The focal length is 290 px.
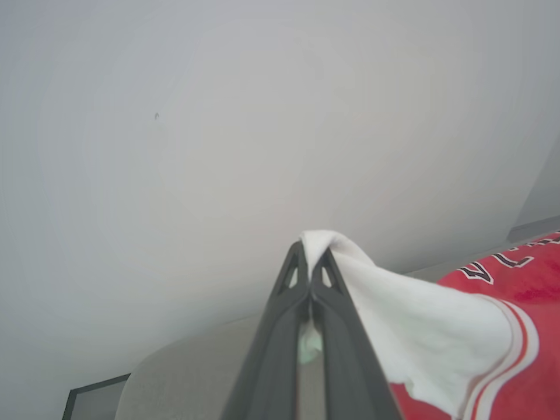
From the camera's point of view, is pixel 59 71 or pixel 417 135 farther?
pixel 417 135

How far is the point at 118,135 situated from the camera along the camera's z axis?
411mm

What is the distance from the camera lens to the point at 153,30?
0.329 meters

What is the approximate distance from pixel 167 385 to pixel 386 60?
0.560 m

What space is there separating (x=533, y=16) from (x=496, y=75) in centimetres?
8.7

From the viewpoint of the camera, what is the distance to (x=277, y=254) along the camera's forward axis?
0.606m

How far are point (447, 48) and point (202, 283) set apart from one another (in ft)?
1.848

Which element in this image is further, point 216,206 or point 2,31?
point 216,206

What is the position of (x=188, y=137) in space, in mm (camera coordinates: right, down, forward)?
(-130, -104, 424)

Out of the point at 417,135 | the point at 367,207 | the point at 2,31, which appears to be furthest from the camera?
the point at 367,207

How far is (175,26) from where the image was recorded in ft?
1.075

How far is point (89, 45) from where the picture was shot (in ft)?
1.094

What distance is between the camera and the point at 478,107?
43.8 cm

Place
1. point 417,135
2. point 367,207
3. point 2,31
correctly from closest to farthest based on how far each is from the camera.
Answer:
point 2,31 < point 417,135 < point 367,207

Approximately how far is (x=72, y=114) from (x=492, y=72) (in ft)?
1.967

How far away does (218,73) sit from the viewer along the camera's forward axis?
0.367 metres

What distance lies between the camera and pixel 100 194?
0.467 meters

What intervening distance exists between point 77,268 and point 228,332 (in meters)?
0.263

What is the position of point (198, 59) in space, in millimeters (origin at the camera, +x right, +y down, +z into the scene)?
(-99, -183, 354)

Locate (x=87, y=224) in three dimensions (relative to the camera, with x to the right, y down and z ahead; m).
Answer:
(-0.302, 0.023, 0.482)

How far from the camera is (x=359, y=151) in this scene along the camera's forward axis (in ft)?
1.561

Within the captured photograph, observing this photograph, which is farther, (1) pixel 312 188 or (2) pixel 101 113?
(1) pixel 312 188

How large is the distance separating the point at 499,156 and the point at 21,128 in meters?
0.780
